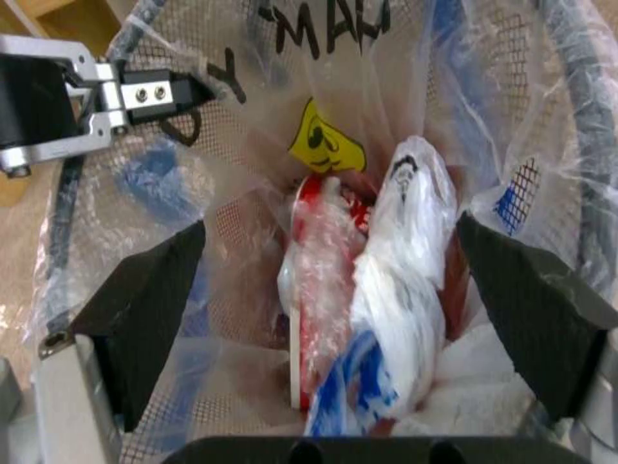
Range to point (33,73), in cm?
12.6 cm
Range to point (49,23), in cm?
74.5 cm
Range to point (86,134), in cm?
14.7 cm
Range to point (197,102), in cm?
20.6 cm
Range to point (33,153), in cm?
12.8 cm
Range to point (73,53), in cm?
14.0 cm
